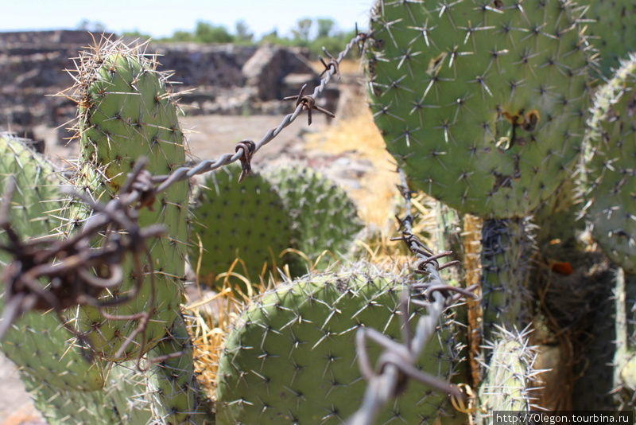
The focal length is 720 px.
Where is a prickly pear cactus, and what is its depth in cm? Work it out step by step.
Location: (103, 170)
Opposite edges: (118, 41), (144, 347)
Apparent span = √((144 - 118)² + (347 - 41)²) = 307 px
Actual span ≈ 26.0 cm
Distance = focal length × actual span / apparent span = 720 × 26.0 / 307 = 61.0 cm
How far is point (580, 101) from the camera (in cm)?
83.5
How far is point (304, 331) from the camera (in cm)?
70.3
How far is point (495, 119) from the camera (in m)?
0.797
